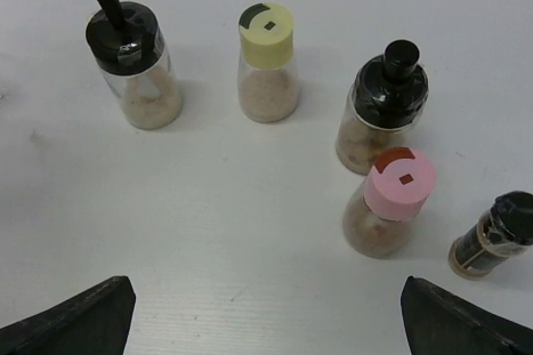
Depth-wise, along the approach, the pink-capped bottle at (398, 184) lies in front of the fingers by 149 millimeters.
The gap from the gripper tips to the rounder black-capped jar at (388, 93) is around 246 millimeters.
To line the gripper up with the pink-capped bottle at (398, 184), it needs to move 94 millimeters right.
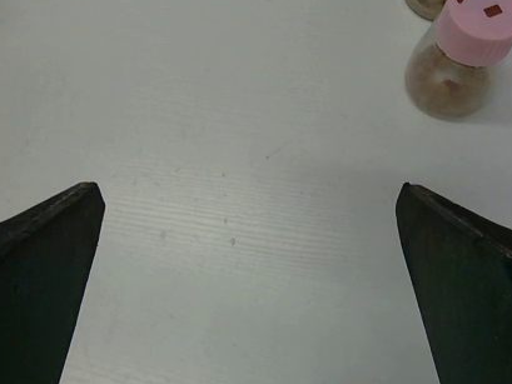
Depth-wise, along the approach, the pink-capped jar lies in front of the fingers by 148 millimeters.
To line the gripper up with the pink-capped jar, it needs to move 134 millimeters right.
